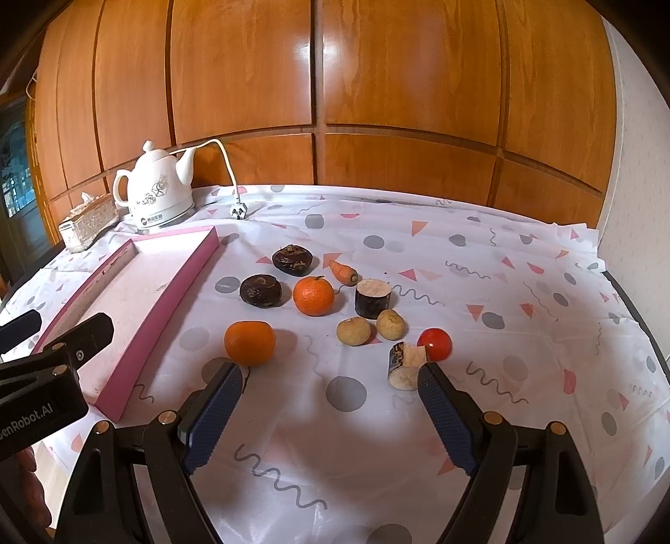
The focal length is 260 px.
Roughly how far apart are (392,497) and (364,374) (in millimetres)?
100

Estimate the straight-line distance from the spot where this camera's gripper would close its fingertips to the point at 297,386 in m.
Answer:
0.071

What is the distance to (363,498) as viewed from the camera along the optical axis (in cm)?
11.7

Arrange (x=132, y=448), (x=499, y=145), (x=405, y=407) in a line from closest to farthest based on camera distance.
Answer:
(x=132, y=448) → (x=405, y=407) → (x=499, y=145)

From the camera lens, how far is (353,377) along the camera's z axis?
194mm

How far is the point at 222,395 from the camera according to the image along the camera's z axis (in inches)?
3.52

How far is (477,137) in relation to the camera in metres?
0.392

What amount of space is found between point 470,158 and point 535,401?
0.472 m

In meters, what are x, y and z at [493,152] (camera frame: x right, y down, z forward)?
(0.347, -0.293, 0.401)

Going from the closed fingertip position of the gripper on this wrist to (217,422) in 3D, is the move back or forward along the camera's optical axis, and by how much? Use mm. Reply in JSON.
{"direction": "back", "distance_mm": 48}

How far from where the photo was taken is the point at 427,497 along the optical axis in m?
0.113

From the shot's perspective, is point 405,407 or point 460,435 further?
point 405,407

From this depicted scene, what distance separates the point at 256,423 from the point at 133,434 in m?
0.110

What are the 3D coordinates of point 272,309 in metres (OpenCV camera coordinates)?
(-0.057, 0.018, 0.255)

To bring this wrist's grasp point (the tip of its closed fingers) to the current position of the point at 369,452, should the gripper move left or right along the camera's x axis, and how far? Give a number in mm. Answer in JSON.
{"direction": "right", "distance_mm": 26}

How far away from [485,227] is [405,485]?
39.6 cm

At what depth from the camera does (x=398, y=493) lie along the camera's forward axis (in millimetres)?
118

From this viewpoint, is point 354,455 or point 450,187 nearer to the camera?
point 354,455

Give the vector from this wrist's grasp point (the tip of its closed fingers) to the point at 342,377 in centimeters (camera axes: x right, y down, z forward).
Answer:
(1.0, 3.0, 6.5)

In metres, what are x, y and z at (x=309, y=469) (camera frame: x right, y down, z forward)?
(-0.012, 0.111, 0.134)

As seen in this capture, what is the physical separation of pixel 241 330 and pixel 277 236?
0.221 metres

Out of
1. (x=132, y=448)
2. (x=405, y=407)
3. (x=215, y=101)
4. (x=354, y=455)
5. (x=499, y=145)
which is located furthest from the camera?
(x=215, y=101)

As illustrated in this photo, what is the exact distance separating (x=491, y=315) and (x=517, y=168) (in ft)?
1.316

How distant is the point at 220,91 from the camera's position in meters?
0.409

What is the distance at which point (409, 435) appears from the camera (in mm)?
152

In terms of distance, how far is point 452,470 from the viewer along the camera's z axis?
0.126 meters

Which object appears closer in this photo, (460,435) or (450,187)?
(460,435)
